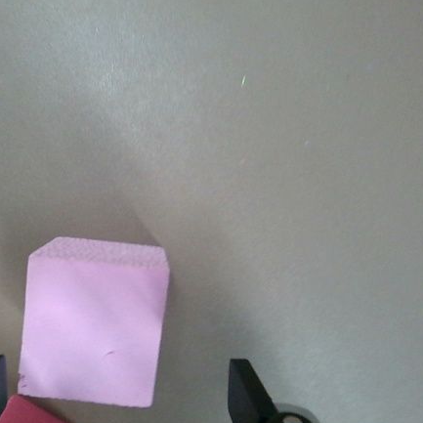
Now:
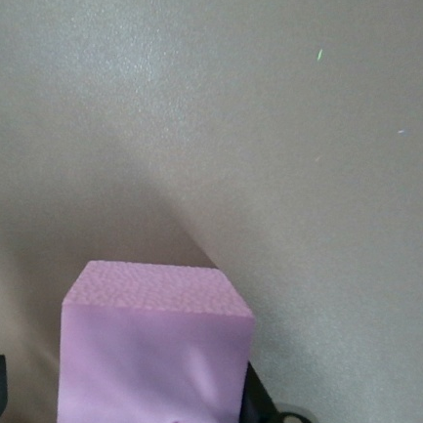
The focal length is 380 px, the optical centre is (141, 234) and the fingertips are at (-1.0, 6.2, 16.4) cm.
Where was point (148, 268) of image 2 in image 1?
[103, 243]
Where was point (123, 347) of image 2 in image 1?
[73, 292]
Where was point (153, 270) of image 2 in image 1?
[107, 244]
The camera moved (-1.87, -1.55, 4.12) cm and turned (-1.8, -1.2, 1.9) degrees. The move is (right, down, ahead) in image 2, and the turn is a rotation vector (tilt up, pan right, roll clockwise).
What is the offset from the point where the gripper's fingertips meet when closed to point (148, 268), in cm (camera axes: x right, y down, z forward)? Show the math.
Same point in image 1: (103, 243)
Lens distortion: small
Without the rotation = (103, 243) rotated by (1.8, 1.2, -1.9) degrees = (111, 232)
Shift in x = 111 − 148 = -37 px
Pixels from centre = 111 − 141 = -30 px
Depth = (focal length × move right − pixels from centre × move ahead) ÷ shift = (380 × (-1.87) − (-30) × 4.12) ÷ (-37) = (-710.6 − (-123.6)) ÷ (-37) = -587 ÷ (-37) = 15.9 cm
Right of the camera = (x − centre x) × depth ÷ focal length = (148 − 141) × 15.9 ÷ 380 = 0.3 cm
Down from the camera = (y − centre y) × depth ÷ focal length = (268 − 234) × 15.9 ÷ 380 = 1.4 cm
Offset = (right, down, depth) − fingertips = (0.3, 1.4, 15.9) − (-1.0, 6.2, 16.4) = (1.3, -4.8, -0.5) cm
Would the fingertips close on that exact spot? no
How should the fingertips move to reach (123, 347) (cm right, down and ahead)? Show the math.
Same point in image 1: (73, 292)
Lens distortion: small
Without the rotation = (73, 292) rotated by (1.8, 1.2, -1.9) degrees = (83, 282)
Shift in y = 282 − 347 = -65 px
Pixels from centre = 282 − 234 = 48 px
Depth = (focal length × move down − pixels from centre × move ahead) ÷ shift = (380 × (-1.55) − 48 × 4.12) ÷ (-65) = (-589 − 197.76) ÷ (-65) = -786.76 ÷ (-65) = 12.1 cm
Right of the camera = (x − centre x) × depth ÷ focal length = (123 − 141) × 12.1 ÷ 380 = -0.6 cm
Down from the camera = (y − centre y) × depth ÷ focal length = (347 − 234) × 12.1 ÷ 380 = 3.6 cm
Offset = (right, down, depth) − fingertips = (-0.6, 3.6, 12.1) − (-1.0, 6.2, 16.4) = (0.4, -2.6, -4.3) cm
Would the fingertips close on that exact spot? no
